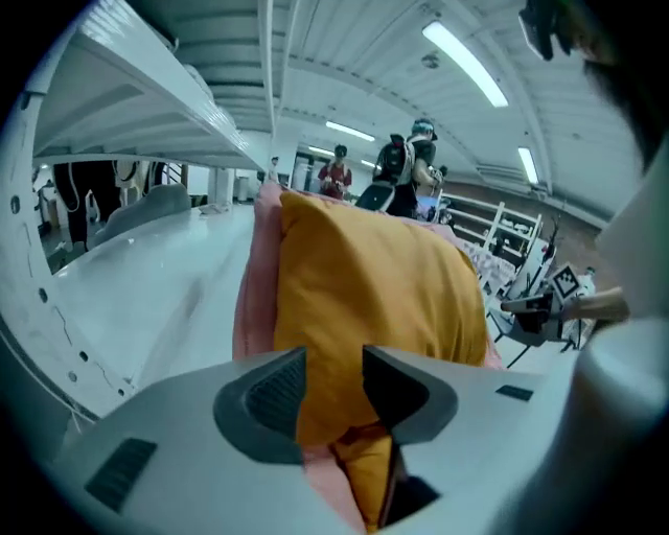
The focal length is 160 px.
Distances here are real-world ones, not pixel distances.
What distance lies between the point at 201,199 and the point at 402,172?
2.040m

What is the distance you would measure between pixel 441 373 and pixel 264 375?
0.091 m

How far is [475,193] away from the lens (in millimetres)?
3388

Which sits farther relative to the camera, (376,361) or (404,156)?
(404,156)

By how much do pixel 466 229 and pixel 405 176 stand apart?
4013 millimetres

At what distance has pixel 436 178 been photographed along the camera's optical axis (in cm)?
108.2

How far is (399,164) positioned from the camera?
102.2 cm

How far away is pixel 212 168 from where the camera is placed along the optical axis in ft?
4.122

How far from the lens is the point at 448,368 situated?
0.066 m

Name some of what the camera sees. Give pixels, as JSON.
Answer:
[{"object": "orange cushion", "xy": [376, 282]}]

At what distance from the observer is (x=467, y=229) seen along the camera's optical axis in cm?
352.2

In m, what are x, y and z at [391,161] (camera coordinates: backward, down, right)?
(-1.055, -0.843, 0.440)

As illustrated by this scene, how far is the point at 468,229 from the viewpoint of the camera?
11.513 ft

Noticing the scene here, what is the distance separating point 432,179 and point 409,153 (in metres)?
0.305

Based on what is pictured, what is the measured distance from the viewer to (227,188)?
1.432m

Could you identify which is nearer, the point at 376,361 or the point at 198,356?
the point at 376,361

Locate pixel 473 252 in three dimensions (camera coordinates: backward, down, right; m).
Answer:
(-1.467, -0.191, 1.581)
